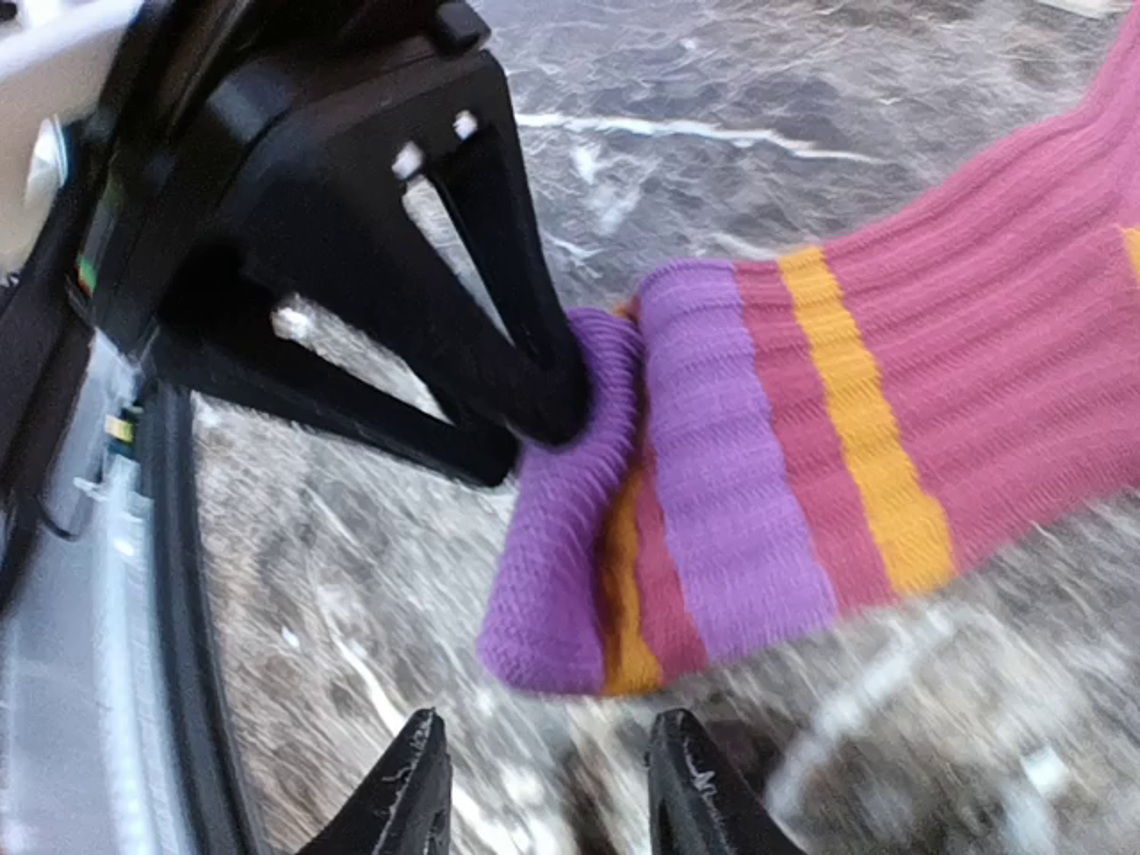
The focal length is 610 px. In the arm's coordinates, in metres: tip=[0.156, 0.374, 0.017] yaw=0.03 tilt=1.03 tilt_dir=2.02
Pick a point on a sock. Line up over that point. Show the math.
Sock: at (829, 423)
Going straight down, the gripper lands at: (598, 734)
Error right in the image ≈ 0.050 m
Error up in the image ≈ 0.047 m
Image right, in the arm's axes = (cos(yaw), sin(yaw)) = (cos(0.03), sin(0.03)) = (1.000, 0.030)
Image up, in the arm's axes = (-sin(yaw), cos(yaw)) = (-0.030, 1.000)
Move = error right × image right + error up × image up = 0.050 × (1.000, 0.030) + 0.047 × (-0.030, 1.000) = (0.049, 0.049) m
Target = tip + move = (0.156, 0.374) + (0.049, 0.049) = (0.205, 0.423) m
Distance to move = √(0.049² + 0.049²) = 0.069 m
Already lined up (within 0.02 m)? 0.069 ≥ 0.02, so no
